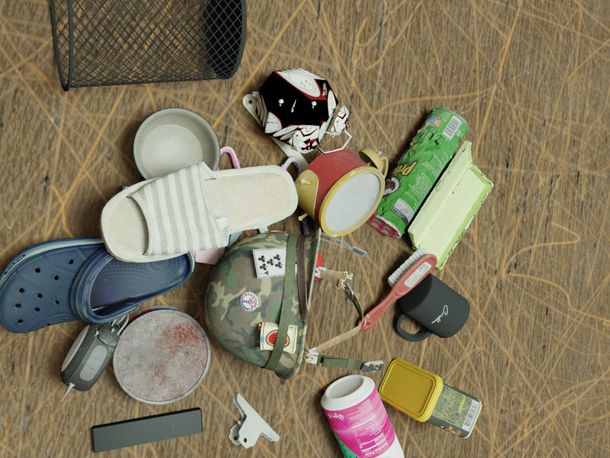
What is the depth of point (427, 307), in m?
0.92
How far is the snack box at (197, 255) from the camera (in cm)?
81.6
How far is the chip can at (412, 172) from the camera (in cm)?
94.4
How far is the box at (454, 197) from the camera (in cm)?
97.9
